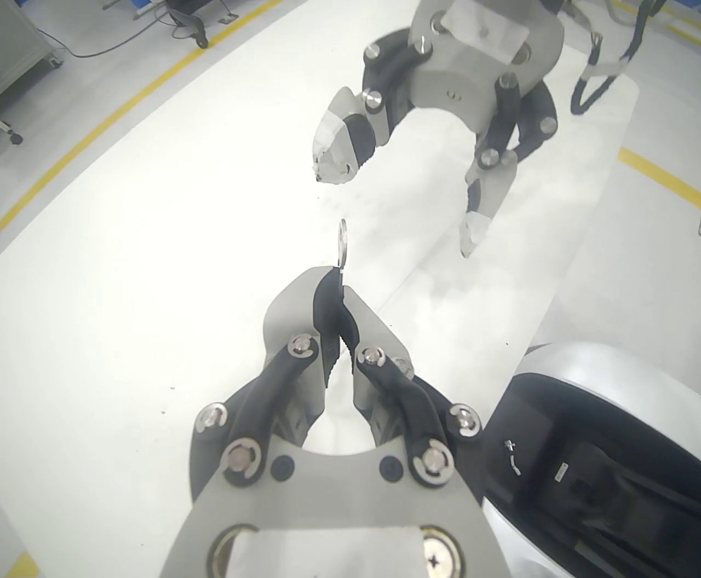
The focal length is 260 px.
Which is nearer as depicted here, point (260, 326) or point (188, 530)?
point (188, 530)

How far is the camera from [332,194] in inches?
12.32

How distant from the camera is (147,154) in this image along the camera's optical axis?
1.166 feet

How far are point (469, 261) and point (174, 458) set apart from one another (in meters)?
0.354

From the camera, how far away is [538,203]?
11.85 inches

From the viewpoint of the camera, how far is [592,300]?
0.867m

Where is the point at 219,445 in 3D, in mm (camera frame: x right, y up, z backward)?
(-32, -42, -69)

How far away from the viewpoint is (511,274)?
0.275 metres

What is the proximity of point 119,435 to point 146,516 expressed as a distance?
80 millimetres

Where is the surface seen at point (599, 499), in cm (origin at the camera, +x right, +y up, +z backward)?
(52.1, -42.1, -46.1)

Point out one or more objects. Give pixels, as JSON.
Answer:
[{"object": "key", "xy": [343, 243]}]

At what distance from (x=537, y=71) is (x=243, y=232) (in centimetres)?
28.4

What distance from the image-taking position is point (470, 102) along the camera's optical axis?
0.134m

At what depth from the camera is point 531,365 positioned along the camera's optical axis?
56.8 centimetres

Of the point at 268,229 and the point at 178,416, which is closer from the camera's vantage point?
the point at 178,416

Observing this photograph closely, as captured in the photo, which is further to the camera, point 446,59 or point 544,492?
point 544,492

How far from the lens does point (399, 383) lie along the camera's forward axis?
0.083 metres

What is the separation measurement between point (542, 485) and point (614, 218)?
105.3 cm
